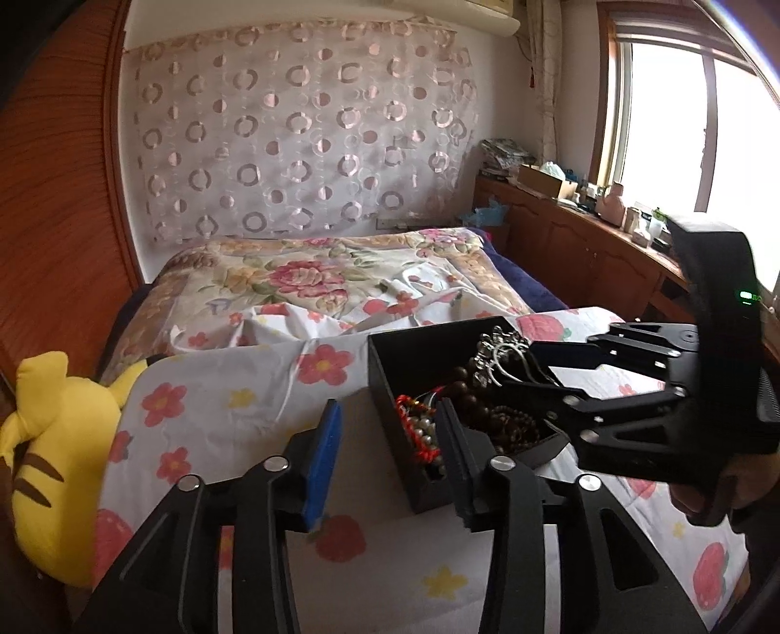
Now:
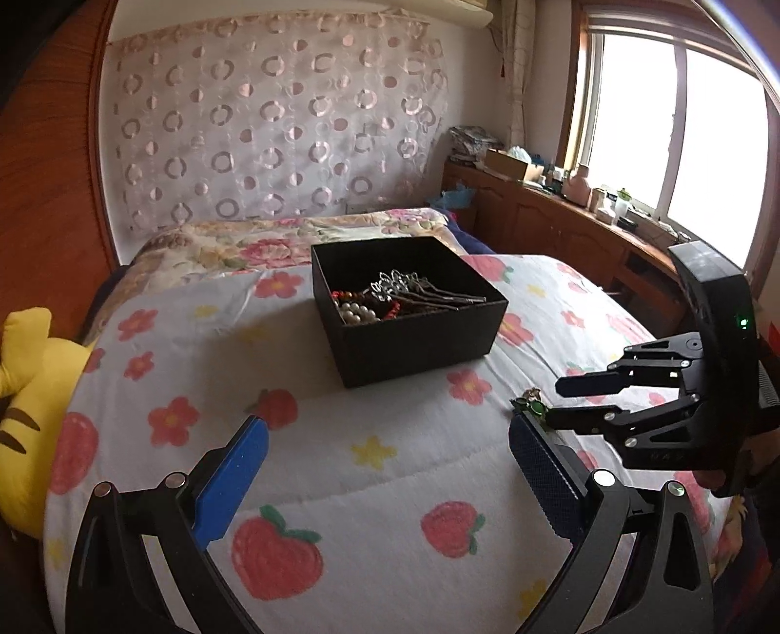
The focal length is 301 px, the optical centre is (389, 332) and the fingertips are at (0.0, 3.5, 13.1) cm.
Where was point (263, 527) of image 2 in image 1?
out of view
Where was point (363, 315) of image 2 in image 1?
[434, 436]
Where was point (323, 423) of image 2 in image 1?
[392, 554]
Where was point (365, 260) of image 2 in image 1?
[428, 346]
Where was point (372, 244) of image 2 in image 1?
[436, 328]
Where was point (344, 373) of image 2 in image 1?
[412, 495]
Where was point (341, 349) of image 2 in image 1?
[409, 471]
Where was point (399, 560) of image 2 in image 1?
out of view
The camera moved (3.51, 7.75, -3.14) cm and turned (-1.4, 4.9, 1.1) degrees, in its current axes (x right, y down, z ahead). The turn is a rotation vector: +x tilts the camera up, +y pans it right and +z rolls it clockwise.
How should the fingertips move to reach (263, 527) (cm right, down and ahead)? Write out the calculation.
Match in image 1: out of view, so can't triangulate
Depth: about 12.6 cm
Right of the camera: about -6.8 cm
Down from the camera: about 10.5 cm
From the fingertips = (right, down, depth) - fingertips = (-6.8, 10.5, 12.6) - (0.0, 3.5, 13.1) = (-6.8, 7.0, -0.5) cm
Would the fingertips close on that exact spot? no
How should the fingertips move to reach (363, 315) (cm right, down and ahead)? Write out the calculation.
Match in image 1: (434, 436)
Lens distortion: small
Without the rotation = (434, 436) rotated by (1.4, -4.9, -1.1) degrees = (410, 426)
Shift in y = 426 - 315 = 111 px
Pixels from centre = 426 - 332 = 94 px
Depth = (focal length * move down - pixels from centre * move ahead) / shift = (301 * 7.75 - 94 * (-3.14)) / 111 = (2332.75 - (-295.16)) / 111 = 2627.91 / 111 = 23.7 cm
Right of the camera = (x - centre x) * depth / focal length = (363 - 389) * 23.7 / 301 = -2.0 cm
Down from the camera = (y - centre y) * depth / focal length = (315 - 332) * 23.7 / 301 = -1.3 cm
From the fingertips = (right, down, depth) - fingertips = (-2.0, -1.3, 23.7) - (0.0, 3.5, 13.1) = (-2.0, -4.8, 10.6) cm
Would the fingertips close on that exact spot? no
